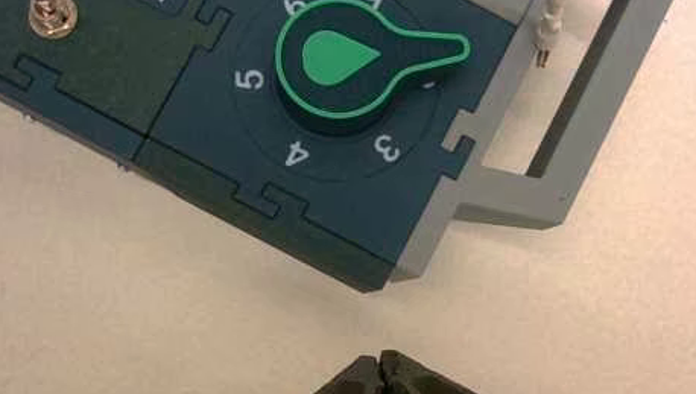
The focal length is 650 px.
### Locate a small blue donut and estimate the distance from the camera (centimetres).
This image doesn't seem to have a small blue donut in it.

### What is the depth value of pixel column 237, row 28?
23.9cm.

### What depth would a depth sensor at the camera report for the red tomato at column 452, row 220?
I don't see any red tomato in this image.

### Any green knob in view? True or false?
True.

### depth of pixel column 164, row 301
30.7cm.

